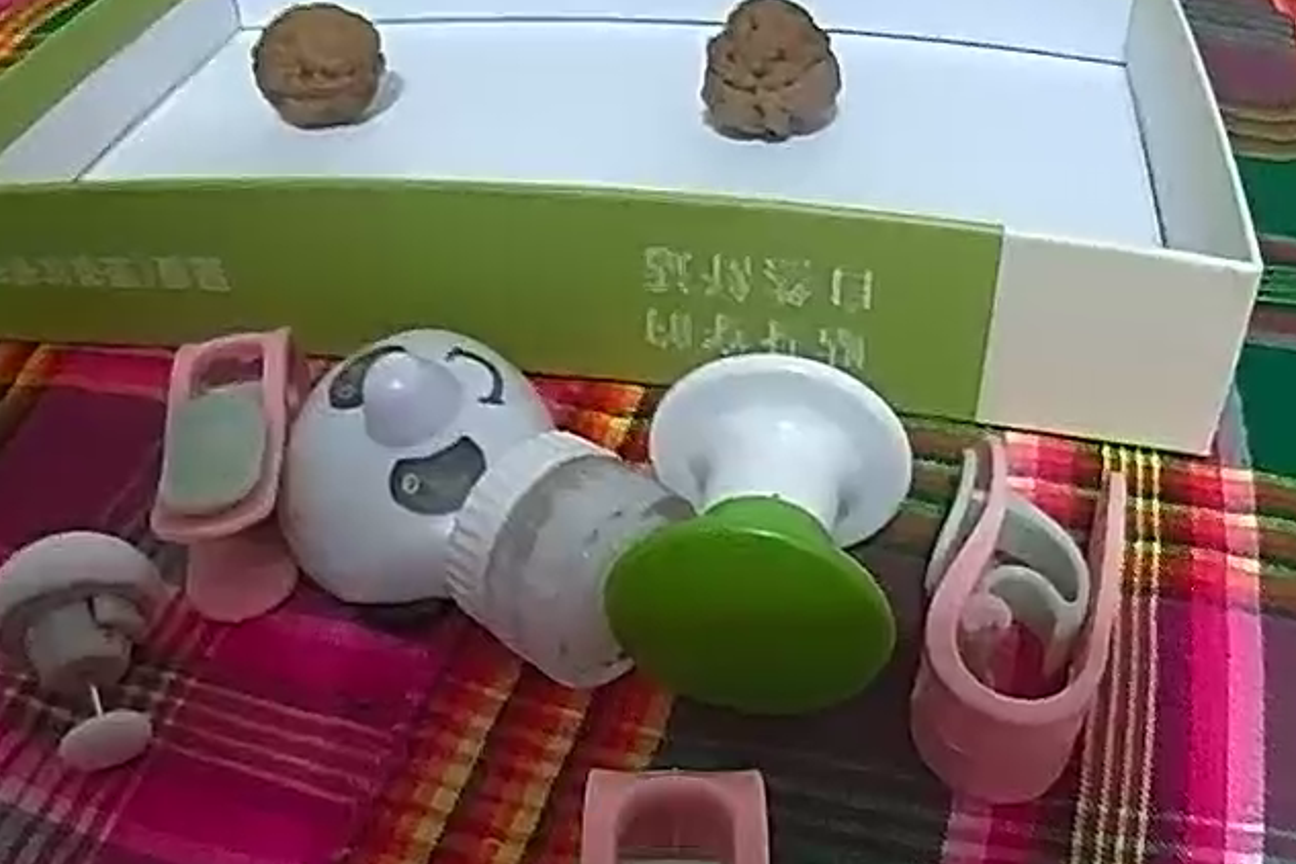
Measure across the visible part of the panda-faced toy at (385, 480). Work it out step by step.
Actual size ≈ 4.0 cm
Edges: (320, 586), (472, 340)
Size in pixels = √((472 − 320)² + (586 − 340)²) = 289 px
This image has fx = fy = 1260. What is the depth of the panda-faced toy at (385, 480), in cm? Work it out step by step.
Distance = focal length × actual size ÷ size in pixels = 1260 × 4.0 ÷ 289 = 17.4 cm
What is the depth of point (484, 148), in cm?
25.3
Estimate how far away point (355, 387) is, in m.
0.173
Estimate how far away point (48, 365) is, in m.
0.215
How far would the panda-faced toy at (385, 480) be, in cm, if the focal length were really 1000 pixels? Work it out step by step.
Distance = focal length × actual size ÷ size in pixels = 1000 × 4.0 ÷ 289 = 13.8 cm
